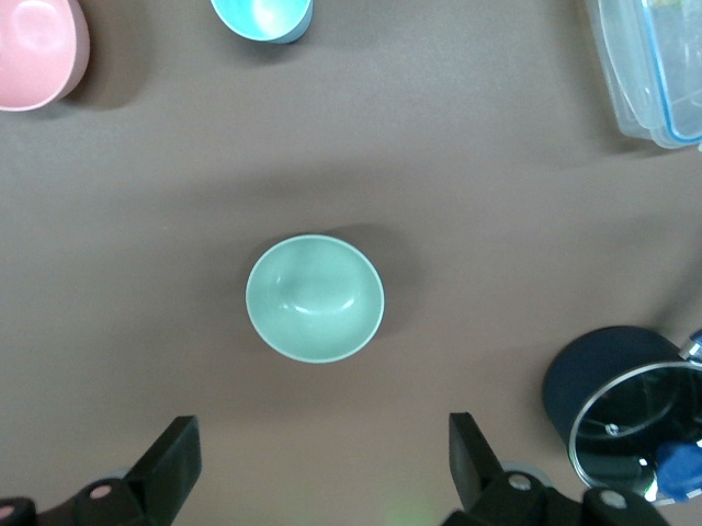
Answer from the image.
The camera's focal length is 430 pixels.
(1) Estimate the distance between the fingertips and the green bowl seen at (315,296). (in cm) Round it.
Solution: 31 centimeters
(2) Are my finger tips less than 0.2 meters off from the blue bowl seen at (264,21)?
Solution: no
